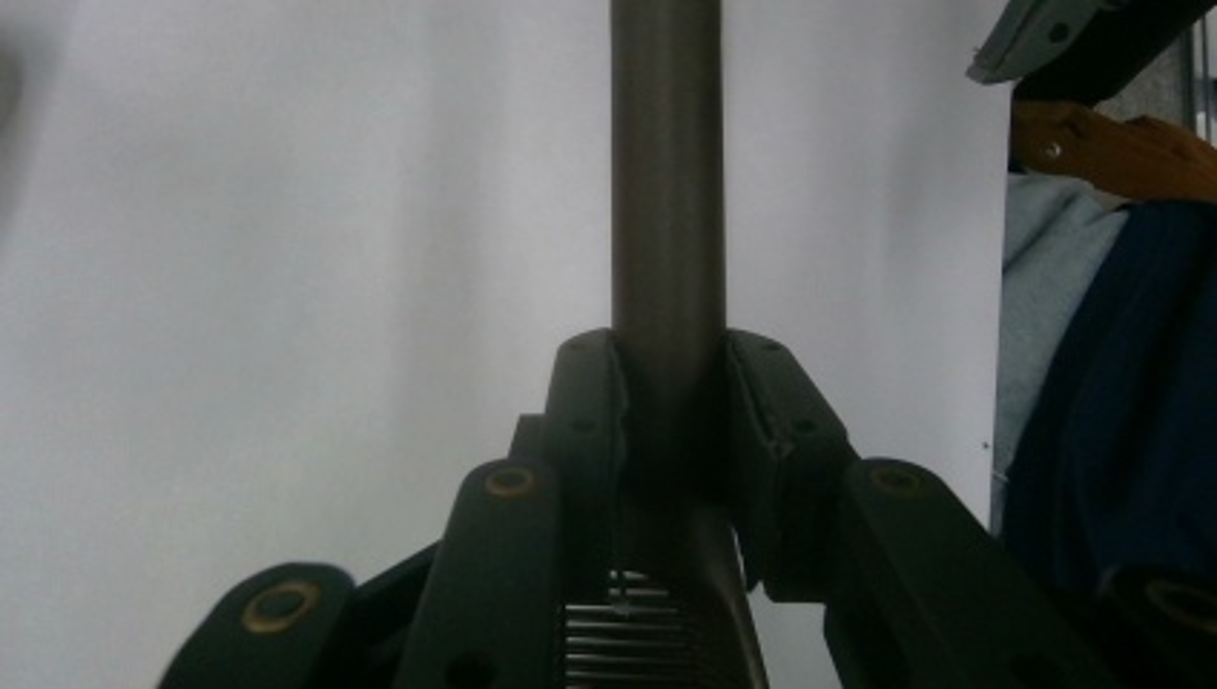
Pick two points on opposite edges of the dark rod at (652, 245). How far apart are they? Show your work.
Actual span ≈ 1.4 cm
Edge pixels: (615, 245), (721, 245)
Span in pixels = 721 - 615 = 106 px
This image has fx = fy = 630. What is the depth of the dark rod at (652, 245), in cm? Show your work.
Distance = focal length × actual span / span in pixels = 630 × 1.4 / 106 = 8.3 cm
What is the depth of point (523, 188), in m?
0.182
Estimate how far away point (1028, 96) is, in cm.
41.9
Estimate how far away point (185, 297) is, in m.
0.167
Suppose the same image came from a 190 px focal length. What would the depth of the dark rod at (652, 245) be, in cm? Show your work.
Distance = focal length × actual span / span in pixels = 190 × 1.4 / 106 = 2.5 cm
